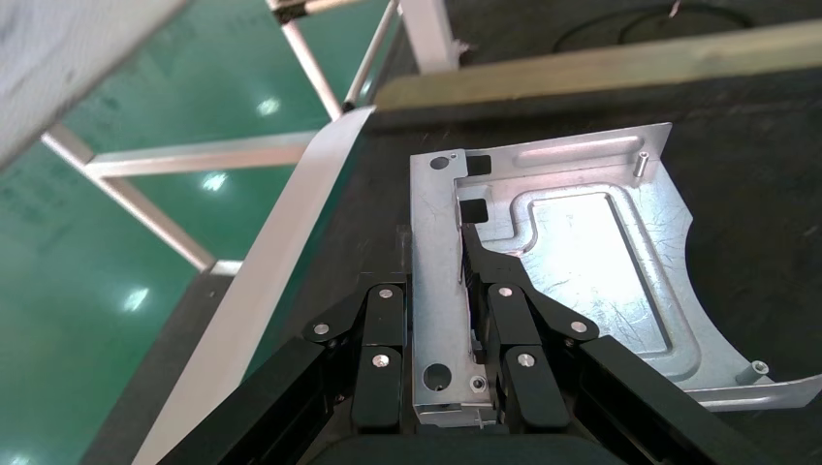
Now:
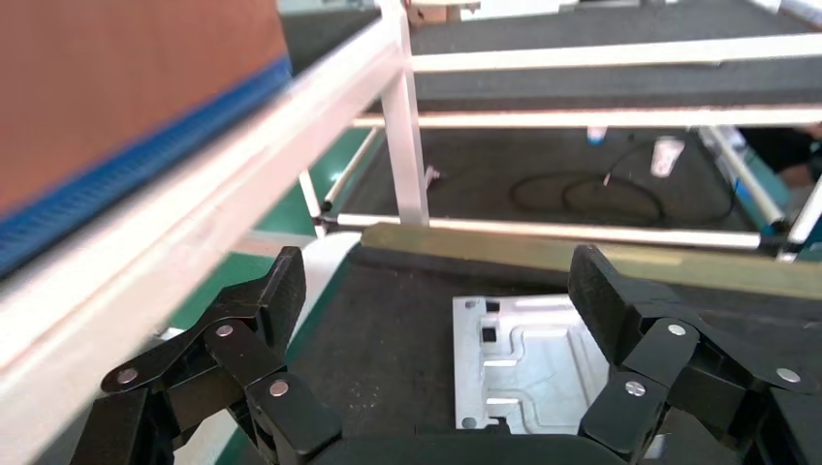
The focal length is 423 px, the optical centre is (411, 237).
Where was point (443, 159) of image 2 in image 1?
[471, 29]
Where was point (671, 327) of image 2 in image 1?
on the gripper
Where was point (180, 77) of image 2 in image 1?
out of view
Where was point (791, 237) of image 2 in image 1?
out of view
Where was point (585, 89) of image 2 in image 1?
out of view
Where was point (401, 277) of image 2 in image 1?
[432, 138]
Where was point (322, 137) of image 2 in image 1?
out of view
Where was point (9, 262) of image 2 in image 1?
out of view
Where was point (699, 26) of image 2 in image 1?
out of view
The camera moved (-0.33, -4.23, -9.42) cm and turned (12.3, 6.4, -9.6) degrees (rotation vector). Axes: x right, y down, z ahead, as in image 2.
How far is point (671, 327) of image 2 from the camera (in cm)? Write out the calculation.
Same point in image 1: it moves with the camera, so can't triangulate
Estimated depth ≈ 10.4 cm
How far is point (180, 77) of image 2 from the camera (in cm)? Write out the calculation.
Same point in image 1: out of view, so can't triangulate
Estimated depth ≈ 17.2 cm
